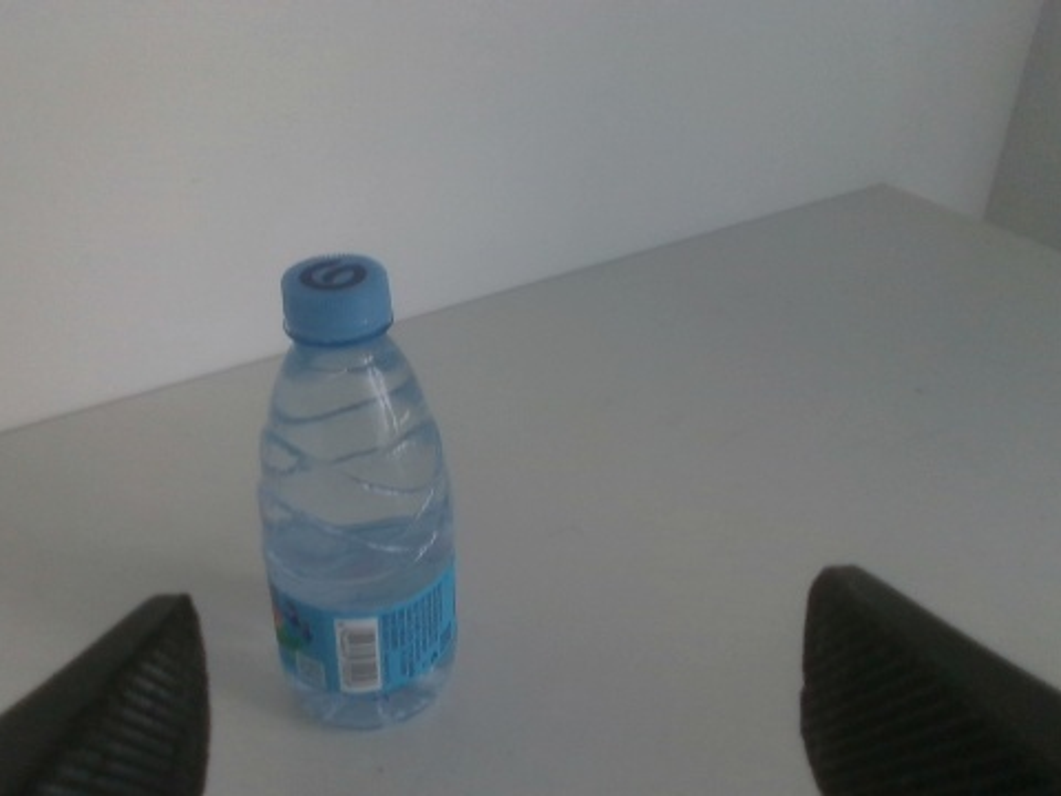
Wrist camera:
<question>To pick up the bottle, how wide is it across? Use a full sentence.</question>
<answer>A gripper closing on the bottle needs an opening of about 66 millimetres.</answer>
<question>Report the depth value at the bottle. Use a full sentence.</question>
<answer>The camera sees the bottle at a depth of 320 millimetres.</answer>
